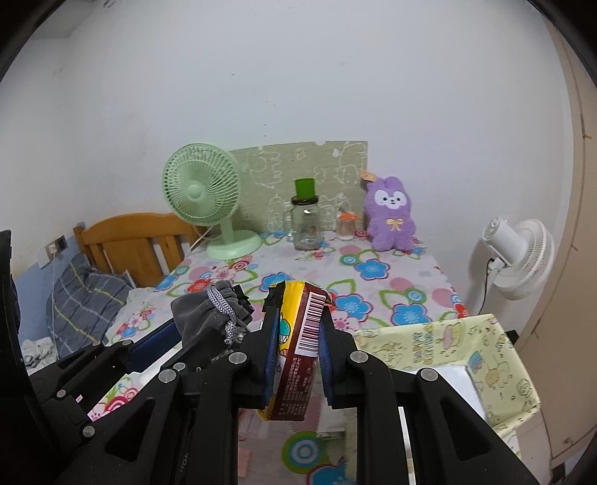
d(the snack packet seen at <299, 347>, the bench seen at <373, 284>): 15.6 inches
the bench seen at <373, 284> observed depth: 18.1 inches
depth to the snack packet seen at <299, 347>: 3.9 inches
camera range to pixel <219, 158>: 18.2 inches
